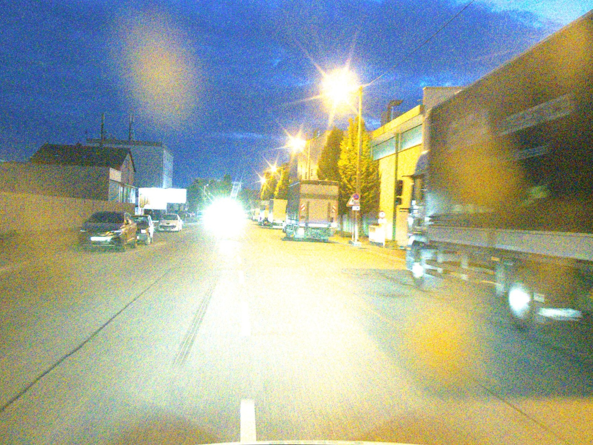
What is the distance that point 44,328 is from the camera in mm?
8287

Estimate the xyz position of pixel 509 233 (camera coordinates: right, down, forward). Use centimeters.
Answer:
(318, 15, 903)

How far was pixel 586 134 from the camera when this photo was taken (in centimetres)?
595

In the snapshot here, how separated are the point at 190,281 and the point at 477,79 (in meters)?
7.65

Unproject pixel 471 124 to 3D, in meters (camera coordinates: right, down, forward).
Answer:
(3.11, -1.67, 10.70)

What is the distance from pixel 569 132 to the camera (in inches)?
288

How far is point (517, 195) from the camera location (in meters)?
8.52

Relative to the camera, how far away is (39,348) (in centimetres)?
695

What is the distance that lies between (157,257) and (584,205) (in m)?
16.6

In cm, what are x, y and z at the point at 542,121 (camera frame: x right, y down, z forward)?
(325, -127, 796)

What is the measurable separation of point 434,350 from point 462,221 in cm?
428

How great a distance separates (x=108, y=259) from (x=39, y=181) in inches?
1957

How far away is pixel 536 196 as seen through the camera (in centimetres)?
809

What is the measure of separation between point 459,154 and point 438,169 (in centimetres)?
119

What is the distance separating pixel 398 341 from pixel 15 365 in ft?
14.6

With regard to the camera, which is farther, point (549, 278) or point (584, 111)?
point (549, 278)

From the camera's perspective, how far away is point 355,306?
34.4 ft

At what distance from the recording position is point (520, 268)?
8802 millimetres

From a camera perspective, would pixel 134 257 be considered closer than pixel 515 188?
No

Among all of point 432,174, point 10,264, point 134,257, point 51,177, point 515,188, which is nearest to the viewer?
point 515,188

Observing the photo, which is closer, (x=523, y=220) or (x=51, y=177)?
(x=523, y=220)

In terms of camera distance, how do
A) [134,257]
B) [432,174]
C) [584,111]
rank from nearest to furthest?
[584,111] → [432,174] → [134,257]

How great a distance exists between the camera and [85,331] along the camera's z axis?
7.92 m
